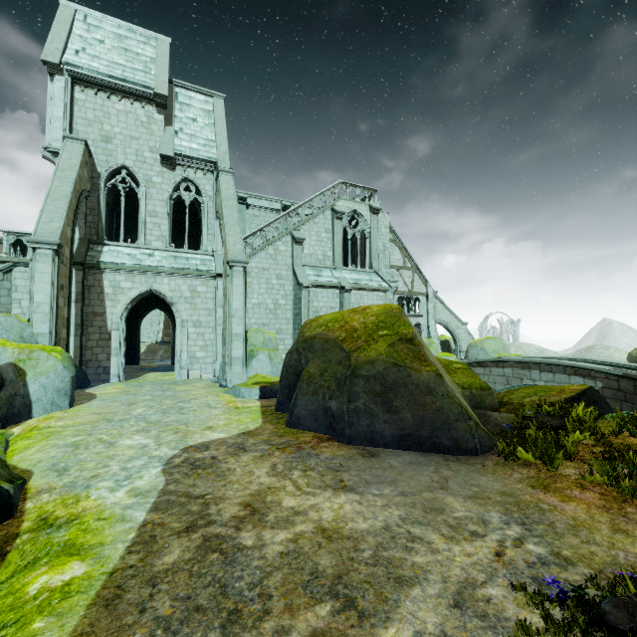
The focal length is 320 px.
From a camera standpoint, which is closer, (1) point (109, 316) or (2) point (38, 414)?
(2) point (38, 414)

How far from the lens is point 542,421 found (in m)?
6.45

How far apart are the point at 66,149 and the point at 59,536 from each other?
17.1 metres

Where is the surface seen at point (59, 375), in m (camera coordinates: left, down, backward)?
(8.03, 1.77, -9.87)

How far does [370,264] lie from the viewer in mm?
24328

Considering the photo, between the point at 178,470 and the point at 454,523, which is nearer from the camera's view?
the point at 454,523

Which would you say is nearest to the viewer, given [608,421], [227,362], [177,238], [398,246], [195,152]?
[608,421]

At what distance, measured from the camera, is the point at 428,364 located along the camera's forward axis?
7.47 m

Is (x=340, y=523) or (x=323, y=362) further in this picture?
(x=323, y=362)

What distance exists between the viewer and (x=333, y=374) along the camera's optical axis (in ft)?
25.9

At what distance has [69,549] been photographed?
3521 millimetres

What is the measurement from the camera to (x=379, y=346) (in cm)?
793

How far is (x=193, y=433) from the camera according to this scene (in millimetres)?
7559

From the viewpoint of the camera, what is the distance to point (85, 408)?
10.2 meters

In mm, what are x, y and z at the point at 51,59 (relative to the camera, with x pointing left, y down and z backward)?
(12901, -12516, -15375)

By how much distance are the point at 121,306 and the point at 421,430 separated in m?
15.7

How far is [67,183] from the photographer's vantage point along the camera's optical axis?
13.5 m

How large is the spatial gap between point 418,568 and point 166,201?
64.6ft

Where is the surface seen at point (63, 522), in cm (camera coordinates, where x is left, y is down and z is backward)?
(329, 262, -410)

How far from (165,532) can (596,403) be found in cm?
1065

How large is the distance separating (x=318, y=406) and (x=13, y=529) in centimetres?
537

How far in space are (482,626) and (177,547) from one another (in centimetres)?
300

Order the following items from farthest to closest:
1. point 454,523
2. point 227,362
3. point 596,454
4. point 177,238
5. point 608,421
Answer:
point 177,238, point 227,362, point 608,421, point 596,454, point 454,523
